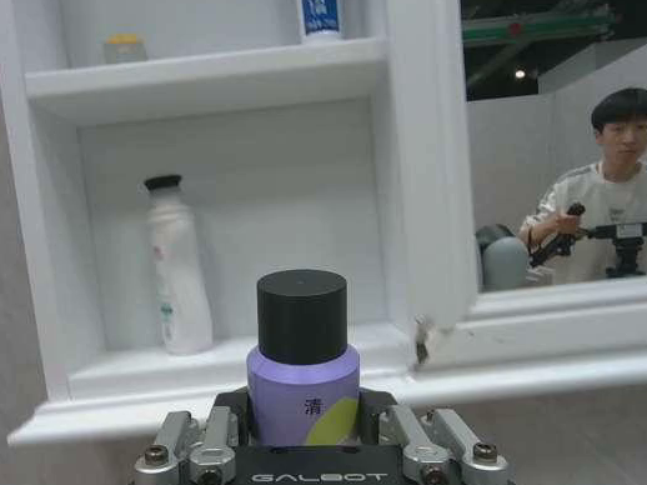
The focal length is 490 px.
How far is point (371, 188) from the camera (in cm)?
45.2
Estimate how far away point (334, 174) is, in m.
0.451
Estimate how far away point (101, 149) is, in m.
0.448
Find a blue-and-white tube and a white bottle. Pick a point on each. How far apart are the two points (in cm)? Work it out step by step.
Blue-and-white tube: at (317, 8), depth: about 39.0 cm
White bottle: at (181, 270), depth: about 40.4 cm
Gap in the image plane: about 23.7 cm
Depth gap = 40.4 - 39.0 = 1.4 cm
Distance = sqrt(gap in the image plane^2 + depth gap^2) = sqrt(23.7^2 + 1.4^2) = 23.7 cm
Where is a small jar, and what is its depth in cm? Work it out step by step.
Location: (126, 48)
Edge pixels: (104, 48), (144, 48)
Size in the image = 144 - 104 = 40 px
Actual size: about 3.2 cm
Distance from the camera = focal length * actual size / size in the image = 490 * 3.2 / 40 = 39.2 cm
